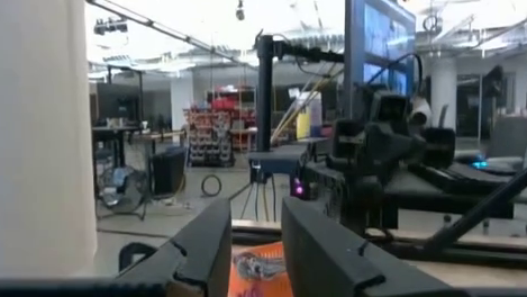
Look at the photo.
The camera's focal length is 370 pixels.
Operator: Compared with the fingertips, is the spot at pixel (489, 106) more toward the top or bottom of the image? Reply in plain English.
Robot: The spot at pixel (489, 106) is nearer the top of the image than the fingertips.
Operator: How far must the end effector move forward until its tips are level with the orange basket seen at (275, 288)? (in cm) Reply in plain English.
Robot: To be level with the orange basket seen at (275, 288), the gripper must still advance 23.3 cm.
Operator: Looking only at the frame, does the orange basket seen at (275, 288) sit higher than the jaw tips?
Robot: No.
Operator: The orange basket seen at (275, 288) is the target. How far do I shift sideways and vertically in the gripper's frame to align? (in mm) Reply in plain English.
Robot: The sideways and vertical offset from the gripper's axis to the orange basket seen at (275, 288) is 49 mm to the right and 233 mm down.
